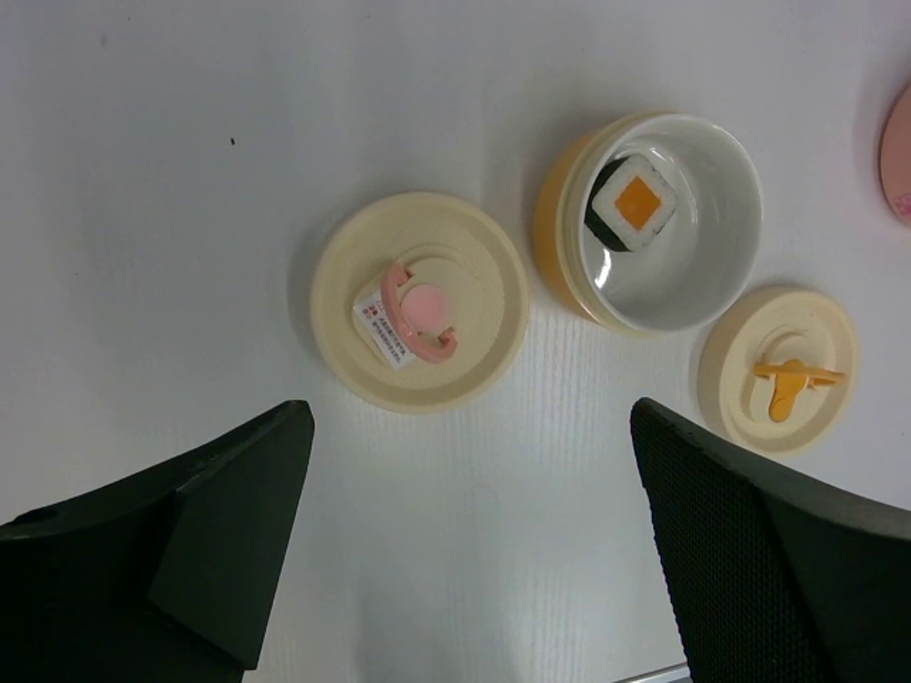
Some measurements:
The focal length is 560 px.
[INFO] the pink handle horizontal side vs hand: left
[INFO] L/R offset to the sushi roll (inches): right: 3.3
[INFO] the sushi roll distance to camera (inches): 11.3
